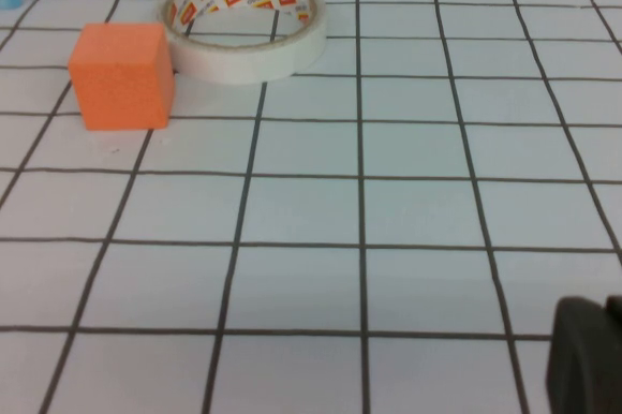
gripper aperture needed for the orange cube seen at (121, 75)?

45 mm

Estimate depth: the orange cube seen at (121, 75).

266 mm

